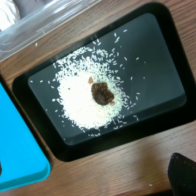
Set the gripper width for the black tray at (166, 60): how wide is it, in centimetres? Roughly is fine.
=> Something like 20 centimetres.
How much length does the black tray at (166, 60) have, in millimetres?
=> My estimate is 285 millimetres.
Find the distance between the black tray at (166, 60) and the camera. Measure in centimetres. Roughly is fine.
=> Maybe 28 centimetres.
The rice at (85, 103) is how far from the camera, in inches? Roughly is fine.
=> The depth is 13 inches.
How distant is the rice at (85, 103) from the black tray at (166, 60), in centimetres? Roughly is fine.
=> That's roughly 16 centimetres.
